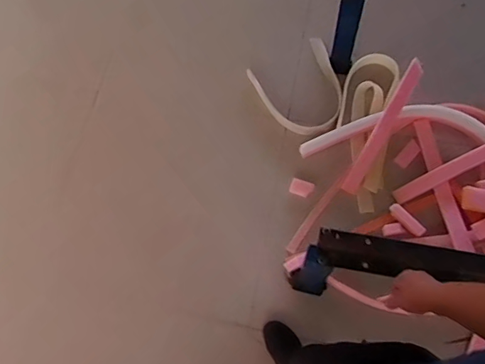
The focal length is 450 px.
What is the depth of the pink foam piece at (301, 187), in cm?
164.4
